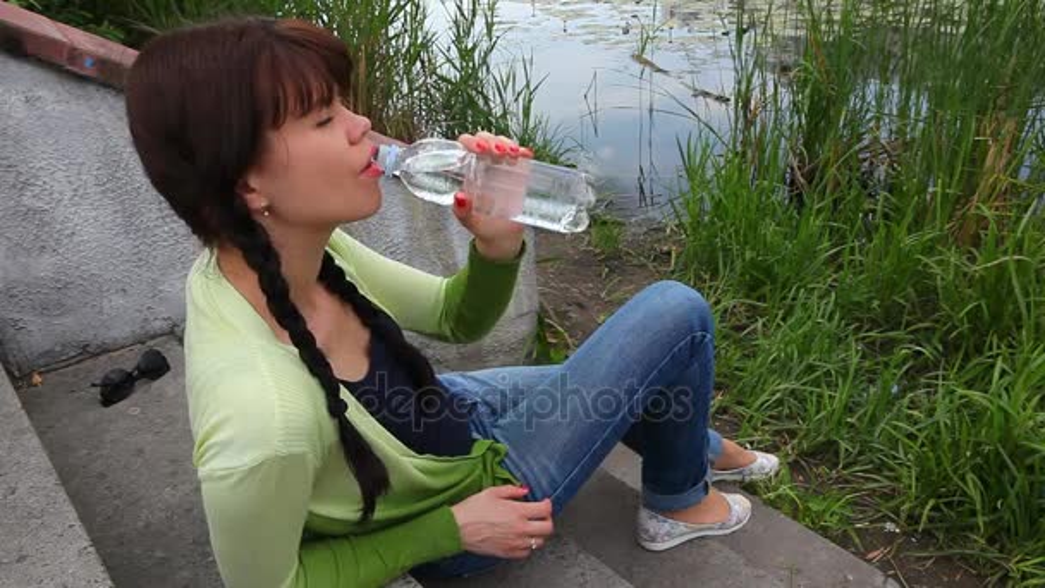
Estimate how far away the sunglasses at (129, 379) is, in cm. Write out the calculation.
Edges: (98, 395), (166, 356)
Physical span ≈ 18.9 cm
Span in pixels = √((166 − 98)² + (395 − 356)²) = 78 px
Focal length ≈ 960 px
Depth = focal length × physical span ÷ span in pixels = 960 × 18.9 ÷ 78 = 232.6 cm
